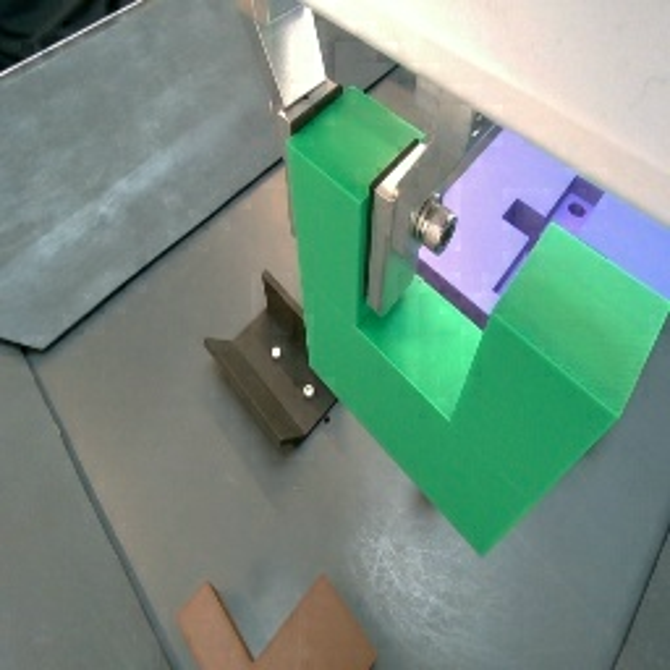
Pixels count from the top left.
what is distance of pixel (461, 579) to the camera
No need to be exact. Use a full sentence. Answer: The distance from the camera to pixel (461, 579) is 13 in.
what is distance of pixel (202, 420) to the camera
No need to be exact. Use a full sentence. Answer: The distance from the camera to pixel (202, 420) is 16 in.
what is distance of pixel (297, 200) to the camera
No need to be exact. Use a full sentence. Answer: The distance from the camera to pixel (297, 200) is 5 in.
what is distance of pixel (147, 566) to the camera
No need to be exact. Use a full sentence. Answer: The distance from the camera to pixel (147, 566) is 14 in.
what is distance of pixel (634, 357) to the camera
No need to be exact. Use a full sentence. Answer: The distance from the camera to pixel (634, 357) is 4 in.
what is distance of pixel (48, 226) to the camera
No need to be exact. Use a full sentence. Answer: The distance from the camera to pixel (48, 226) is 18 in.
